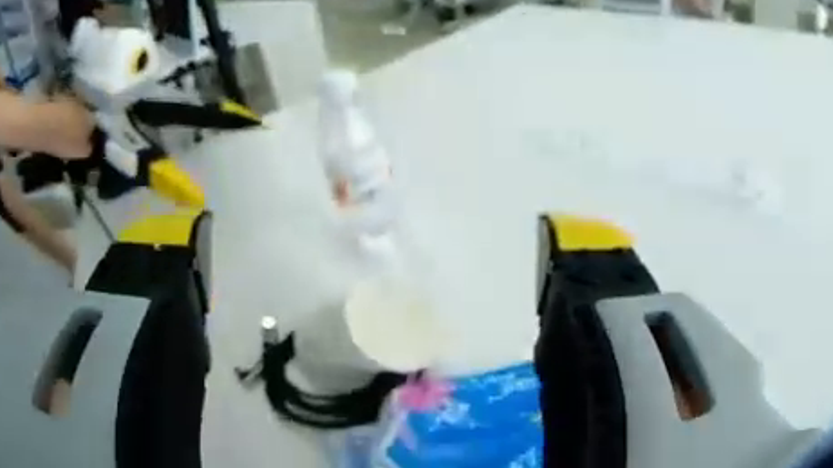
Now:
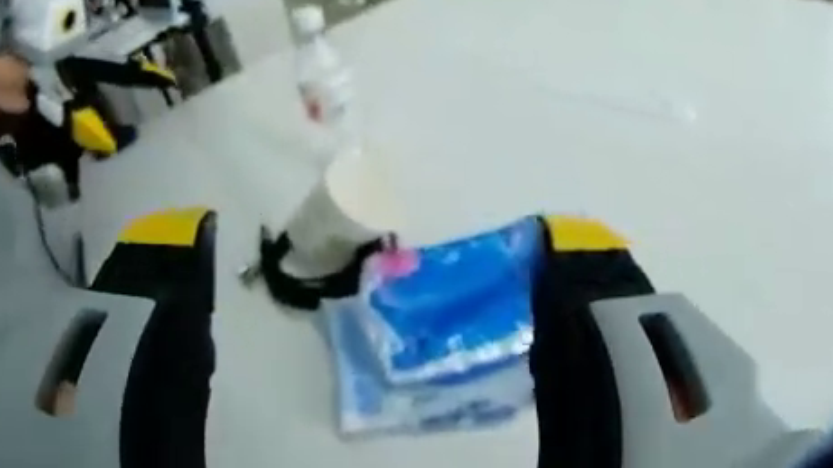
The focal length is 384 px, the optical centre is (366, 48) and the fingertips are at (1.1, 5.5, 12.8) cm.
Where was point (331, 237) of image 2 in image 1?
[346, 364]
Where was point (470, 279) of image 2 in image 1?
[508, 432]
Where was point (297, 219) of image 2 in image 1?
[308, 331]
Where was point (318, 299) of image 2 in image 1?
[328, 426]
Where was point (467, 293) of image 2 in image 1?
[501, 447]
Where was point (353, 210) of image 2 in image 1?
[372, 351]
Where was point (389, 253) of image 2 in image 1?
[415, 386]
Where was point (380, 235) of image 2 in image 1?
[404, 373]
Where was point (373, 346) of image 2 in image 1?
out of view
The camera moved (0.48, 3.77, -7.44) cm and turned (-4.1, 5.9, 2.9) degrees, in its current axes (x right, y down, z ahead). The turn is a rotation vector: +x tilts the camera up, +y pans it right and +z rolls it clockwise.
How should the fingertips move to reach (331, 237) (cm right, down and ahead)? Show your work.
Match in image 1: (346, 364)
Lens distortion: too large to triangulate
Depth ≈ 25.7 cm
Right of the camera ≈ -2.6 cm
Down from the camera ≈ 13.9 cm
From the fingertips = (right, down, depth) - fingertips = (-2.6, 13.9, 25.7) - (1.1, 5.5, 12.8) = (-3.7, 8.4, 12.9) cm
Between the fingers? no
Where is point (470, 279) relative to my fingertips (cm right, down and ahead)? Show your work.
Match in image 1: (508, 432)
Lens distortion: too large to triangulate
Depth ≈ 20.4 cm
Right of the camera ≈ 6.5 cm
Down from the camera ≈ 14.5 cm
From the fingertips = (right, down, depth) - fingertips = (6.5, 14.5, 20.4) - (1.1, 5.5, 12.8) = (5.4, 9.0, 7.6) cm
Between the fingers? no
